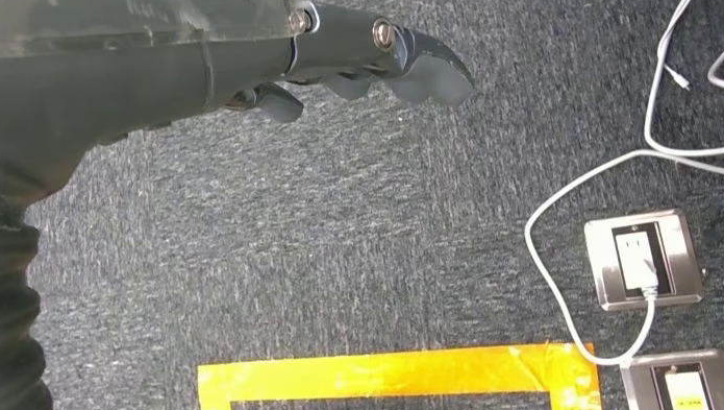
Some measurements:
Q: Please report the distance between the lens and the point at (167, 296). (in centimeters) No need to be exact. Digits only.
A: 77
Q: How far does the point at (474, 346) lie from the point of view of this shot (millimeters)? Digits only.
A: 599
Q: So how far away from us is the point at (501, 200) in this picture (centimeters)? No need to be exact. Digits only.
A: 62
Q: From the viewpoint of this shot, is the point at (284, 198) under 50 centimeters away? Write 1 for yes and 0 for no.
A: 0
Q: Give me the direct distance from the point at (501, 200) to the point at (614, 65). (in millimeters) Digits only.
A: 231
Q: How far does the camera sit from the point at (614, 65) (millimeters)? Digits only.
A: 601
